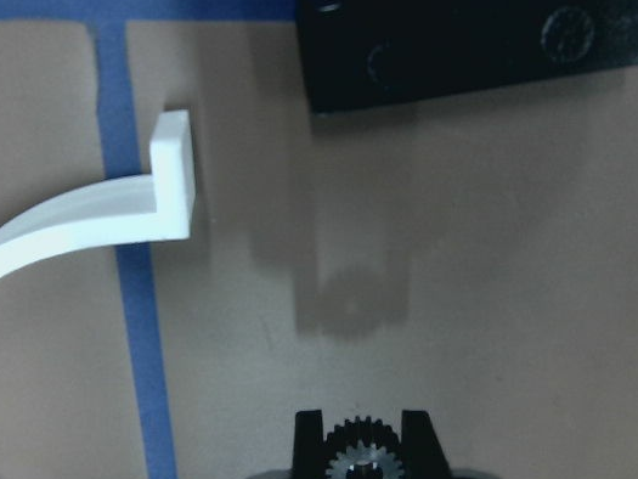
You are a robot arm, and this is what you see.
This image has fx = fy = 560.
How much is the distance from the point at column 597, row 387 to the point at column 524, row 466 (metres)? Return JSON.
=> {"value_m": 0.042}
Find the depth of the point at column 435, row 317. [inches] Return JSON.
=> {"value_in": 7.3}
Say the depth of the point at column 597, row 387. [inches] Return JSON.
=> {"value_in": 8.0}
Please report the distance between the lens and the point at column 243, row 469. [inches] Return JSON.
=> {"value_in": 7.9}
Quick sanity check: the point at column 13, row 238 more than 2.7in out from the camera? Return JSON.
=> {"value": true}
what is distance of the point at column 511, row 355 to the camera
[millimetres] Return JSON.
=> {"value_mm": 193}
